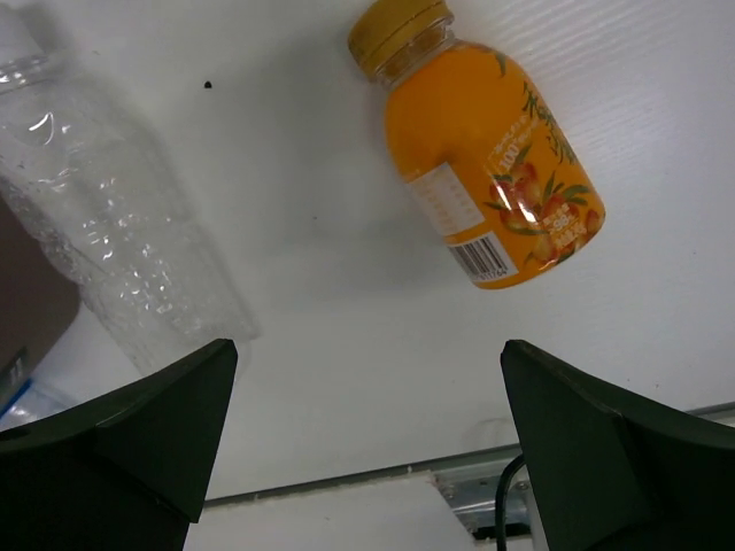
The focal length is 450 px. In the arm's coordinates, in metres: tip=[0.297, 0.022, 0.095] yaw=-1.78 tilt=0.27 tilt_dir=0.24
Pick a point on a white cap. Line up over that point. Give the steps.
White cap: pixel (21, 51)
Going straight down, the gripper lands at: (393, 201)
Offset right in the image ≈ -0.178 m
Offset up in the image ≈ 0.072 m
Image right, in the arm's axes = (cos(yaw), sin(yaw)) = (cos(-1.78), sin(-1.78)) = (-0.208, -0.978)
Image up, in the arm's axes = (-sin(yaw), cos(yaw)) = (0.978, -0.208)
Move = offset right × image right + offset up × image up = -0.178 × (-0.208, -0.978) + 0.072 × (0.978, -0.208) = (0.107, 0.159) m
Goal = tip + move = (0.297, 0.022) + (0.107, 0.159) = (0.404, 0.181) m
Length of the move = √(0.107² + 0.159²) = 0.192 m
Lined up to begin with (within 0.02 m)? 0.192 ≥ 0.02, so no
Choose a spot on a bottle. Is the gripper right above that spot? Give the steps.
Bottle: pixel (85, 183)
Going straight down, the gripper lands at: (393, 201)
Offset right in the image ≈ -0.174 m
Offset up in the image ≈ 0.005 m
Image right, in the arm's axes = (cos(yaw), sin(yaw)) = (cos(-1.78), sin(-1.78)) = (-0.208, -0.978)
Image up, in the arm's axes = (-sin(yaw), cos(yaw)) = (0.978, -0.208)
Move = offset right × image right + offset up × image up = -0.174 × (-0.208, -0.978) + 0.005 × (0.978, -0.208) = (0.041, 0.169) m
Goal = tip + move = (0.297, 0.022) + (0.041, 0.169) = (0.338, 0.191) m
Length of the move = √(0.041² + 0.169²) = 0.174 m
Lined up (within 0.02 m)? 0.174 ≥ 0.02, so no
